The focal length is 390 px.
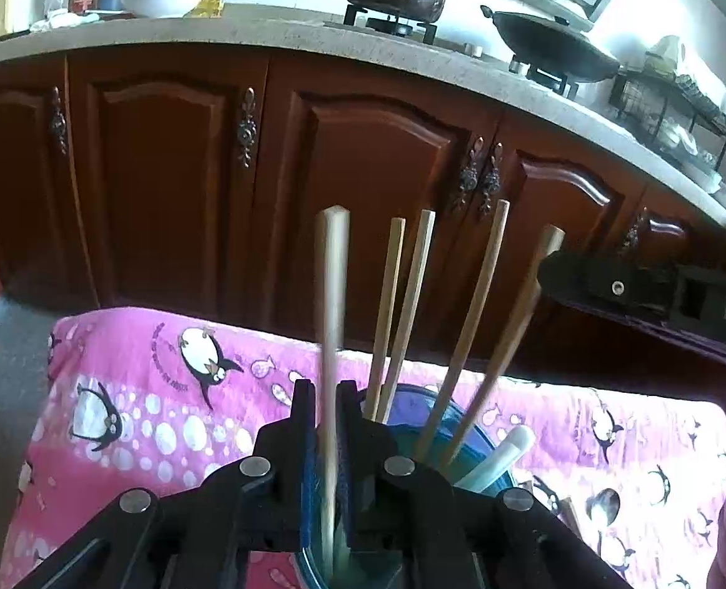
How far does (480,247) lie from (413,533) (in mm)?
748

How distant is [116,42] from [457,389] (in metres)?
0.72

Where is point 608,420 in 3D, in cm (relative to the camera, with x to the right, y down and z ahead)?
(25.9, 12.7, 32.7)

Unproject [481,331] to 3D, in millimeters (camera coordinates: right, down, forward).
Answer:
(291, 88, 909)

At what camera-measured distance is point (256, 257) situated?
0.77 metres

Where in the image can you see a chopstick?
(331,331)

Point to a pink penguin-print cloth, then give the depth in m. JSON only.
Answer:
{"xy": [151, 411], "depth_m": 0.246}

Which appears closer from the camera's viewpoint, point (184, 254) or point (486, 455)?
point (486, 455)

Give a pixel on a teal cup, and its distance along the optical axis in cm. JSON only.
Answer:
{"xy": [478, 450], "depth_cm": 18.9}

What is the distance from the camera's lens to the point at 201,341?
27.8 cm

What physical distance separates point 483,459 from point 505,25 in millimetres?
941

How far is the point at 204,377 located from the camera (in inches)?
10.57

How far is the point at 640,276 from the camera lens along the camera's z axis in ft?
0.39

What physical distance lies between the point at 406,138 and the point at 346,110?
0.372 feet

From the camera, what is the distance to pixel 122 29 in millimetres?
434

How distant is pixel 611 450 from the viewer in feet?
1.05

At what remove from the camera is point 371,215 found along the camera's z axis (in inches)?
28.18

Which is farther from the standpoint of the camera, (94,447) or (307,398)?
(94,447)

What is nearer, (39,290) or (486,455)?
(486,455)

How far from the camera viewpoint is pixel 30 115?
497mm
